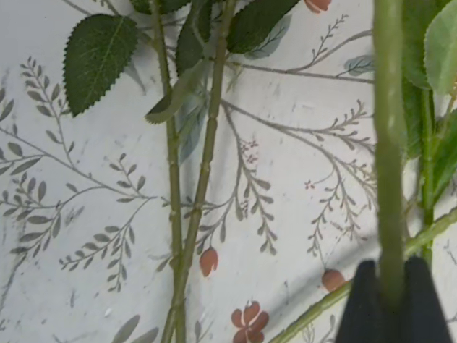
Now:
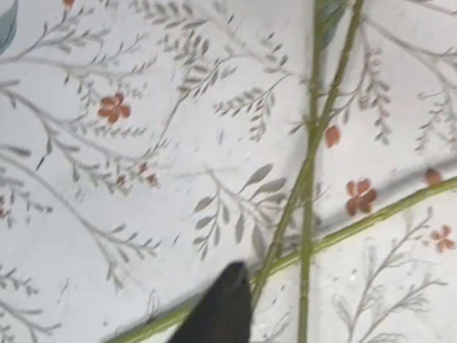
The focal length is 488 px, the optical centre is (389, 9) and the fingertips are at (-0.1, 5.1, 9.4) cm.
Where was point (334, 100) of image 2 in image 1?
[200, 219]
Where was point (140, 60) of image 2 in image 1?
out of view
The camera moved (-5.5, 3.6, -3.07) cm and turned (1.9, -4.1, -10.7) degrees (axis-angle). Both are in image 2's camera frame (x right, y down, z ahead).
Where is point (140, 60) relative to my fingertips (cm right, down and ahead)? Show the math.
Same point in image 1: out of view, so can't triangulate
Estimated depth ≈ 25.1 cm
Right of the camera ≈ -12.8 cm
Down from the camera ≈ 2.4 cm
From the fingertips = (right, down, depth) - fingertips = (-12.8, 2.4, 25.1) - (-0.1, 5.1, 9.4) = (-12.7, -2.7, 15.7) cm
Between the fingers? no
